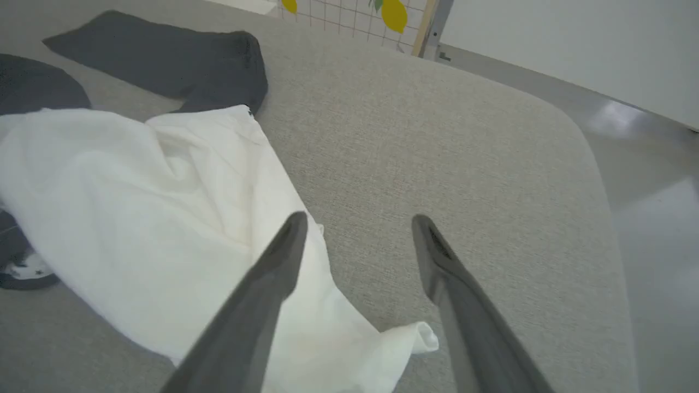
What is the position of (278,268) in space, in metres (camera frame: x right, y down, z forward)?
(-0.021, 0.022, 0.080)

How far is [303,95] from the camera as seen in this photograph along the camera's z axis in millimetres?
306

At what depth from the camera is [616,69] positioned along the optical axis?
85.1cm

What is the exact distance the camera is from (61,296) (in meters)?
0.177

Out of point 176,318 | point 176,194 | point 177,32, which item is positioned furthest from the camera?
point 177,32

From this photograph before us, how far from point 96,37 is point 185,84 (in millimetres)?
146

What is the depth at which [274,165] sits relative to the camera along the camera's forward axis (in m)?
0.232

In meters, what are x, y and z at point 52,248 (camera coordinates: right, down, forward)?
(-0.186, 0.034, 0.161)

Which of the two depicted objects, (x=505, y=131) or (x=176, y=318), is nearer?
(x=176, y=318)

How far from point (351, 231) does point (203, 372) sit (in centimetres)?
17.4

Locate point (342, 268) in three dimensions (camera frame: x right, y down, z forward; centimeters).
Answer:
(-0.3, 5.7, 20.6)

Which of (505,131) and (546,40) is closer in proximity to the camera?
(505,131)

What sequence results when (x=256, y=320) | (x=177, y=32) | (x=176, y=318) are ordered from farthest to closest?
1. (x=177, y=32)
2. (x=176, y=318)
3. (x=256, y=320)

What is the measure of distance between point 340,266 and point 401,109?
0.203m

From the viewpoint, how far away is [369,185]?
0.248 meters

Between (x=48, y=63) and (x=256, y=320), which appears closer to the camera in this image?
(x=256, y=320)

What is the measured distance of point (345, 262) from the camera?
20.9 cm

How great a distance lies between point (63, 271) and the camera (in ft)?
0.533

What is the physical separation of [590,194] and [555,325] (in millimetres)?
167

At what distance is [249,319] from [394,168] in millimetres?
216

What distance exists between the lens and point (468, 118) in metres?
0.329

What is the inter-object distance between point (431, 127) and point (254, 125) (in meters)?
0.190

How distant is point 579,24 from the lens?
2.605ft
